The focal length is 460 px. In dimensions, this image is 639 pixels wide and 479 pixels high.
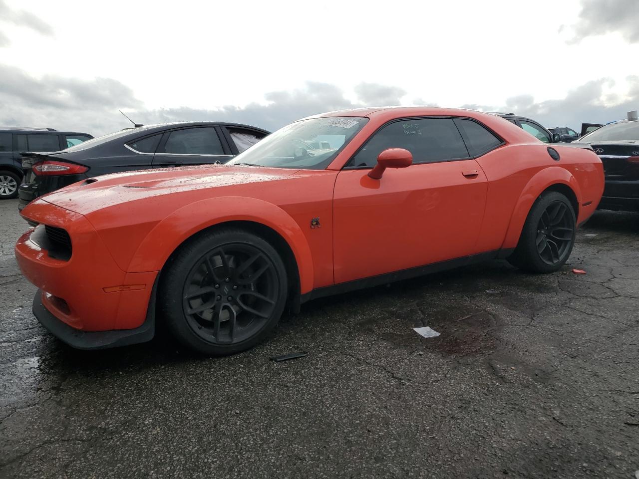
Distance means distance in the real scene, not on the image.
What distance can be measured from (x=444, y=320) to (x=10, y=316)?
9.76 ft

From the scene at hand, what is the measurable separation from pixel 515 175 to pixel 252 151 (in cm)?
207

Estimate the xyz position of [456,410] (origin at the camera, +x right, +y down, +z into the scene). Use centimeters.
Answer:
(59, 74, 198)

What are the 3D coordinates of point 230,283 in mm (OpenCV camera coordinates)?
(-488, 242, 2500)

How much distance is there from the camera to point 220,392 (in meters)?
2.15

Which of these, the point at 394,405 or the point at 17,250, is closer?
the point at 394,405

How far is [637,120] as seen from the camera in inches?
249

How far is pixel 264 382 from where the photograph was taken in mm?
2240

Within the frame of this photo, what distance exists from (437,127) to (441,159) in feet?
0.91

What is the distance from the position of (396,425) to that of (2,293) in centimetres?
341

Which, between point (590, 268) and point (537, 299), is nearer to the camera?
point (537, 299)

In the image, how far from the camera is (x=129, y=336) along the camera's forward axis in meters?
2.25

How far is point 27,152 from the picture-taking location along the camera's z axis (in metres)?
4.89

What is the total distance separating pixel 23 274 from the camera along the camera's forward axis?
2.51 m

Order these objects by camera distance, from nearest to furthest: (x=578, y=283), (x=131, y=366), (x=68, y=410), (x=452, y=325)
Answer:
(x=68, y=410)
(x=131, y=366)
(x=452, y=325)
(x=578, y=283)

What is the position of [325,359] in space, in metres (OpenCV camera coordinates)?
(0.03, 0.65, 2.47)

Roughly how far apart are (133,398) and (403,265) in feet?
6.03

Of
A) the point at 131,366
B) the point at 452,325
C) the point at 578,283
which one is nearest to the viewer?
the point at 131,366

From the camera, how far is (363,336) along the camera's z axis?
9.01 ft

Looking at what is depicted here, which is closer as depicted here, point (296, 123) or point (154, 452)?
point (154, 452)

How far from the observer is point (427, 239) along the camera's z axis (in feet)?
10.3

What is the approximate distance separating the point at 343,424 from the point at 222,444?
0.49 meters

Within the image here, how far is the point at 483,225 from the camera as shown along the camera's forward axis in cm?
345
